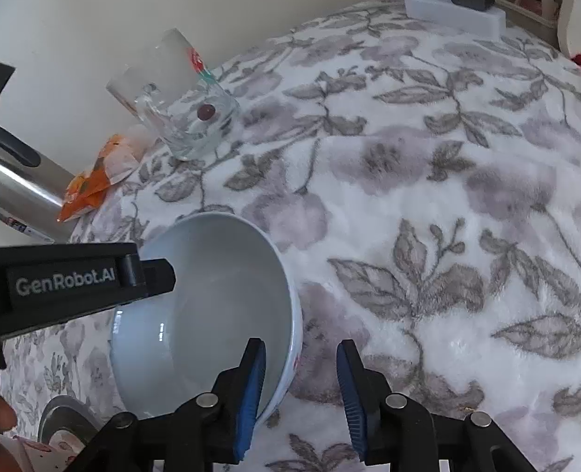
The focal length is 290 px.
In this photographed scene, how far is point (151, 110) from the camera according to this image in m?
0.206

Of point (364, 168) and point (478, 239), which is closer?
point (478, 239)

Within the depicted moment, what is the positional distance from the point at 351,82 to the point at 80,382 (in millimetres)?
397

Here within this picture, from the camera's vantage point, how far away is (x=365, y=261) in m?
0.149

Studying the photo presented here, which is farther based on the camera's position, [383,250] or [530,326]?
[383,250]

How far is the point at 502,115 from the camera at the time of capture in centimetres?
15.0

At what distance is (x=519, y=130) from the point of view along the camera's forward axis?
14.0 centimetres

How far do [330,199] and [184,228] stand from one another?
0.287 ft

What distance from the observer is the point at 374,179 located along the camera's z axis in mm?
167

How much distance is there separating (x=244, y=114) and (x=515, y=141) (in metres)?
0.232

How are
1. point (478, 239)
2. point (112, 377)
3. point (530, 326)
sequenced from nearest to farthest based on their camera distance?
1. point (530, 326)
2. point (478, 239)
3. point (112, 377)

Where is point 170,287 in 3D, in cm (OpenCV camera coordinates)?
(-6.5, 2.7, 14.4)

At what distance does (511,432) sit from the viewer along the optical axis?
7.8 centimetres

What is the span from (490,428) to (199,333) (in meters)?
0.146

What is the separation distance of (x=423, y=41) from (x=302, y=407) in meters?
0.328

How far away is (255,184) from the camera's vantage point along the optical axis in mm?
207

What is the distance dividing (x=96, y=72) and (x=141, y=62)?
0.891 feet

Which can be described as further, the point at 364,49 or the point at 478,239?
the point at 364,49

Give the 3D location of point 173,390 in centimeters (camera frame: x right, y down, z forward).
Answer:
(-6.7, 8.4, 13.3)

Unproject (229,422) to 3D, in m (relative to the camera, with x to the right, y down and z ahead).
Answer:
(-0.017, 0.049, 0.063)

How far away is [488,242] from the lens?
124mm

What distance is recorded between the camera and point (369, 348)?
12.8 cm

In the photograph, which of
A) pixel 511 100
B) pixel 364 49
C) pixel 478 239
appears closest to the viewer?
pixel 478 239
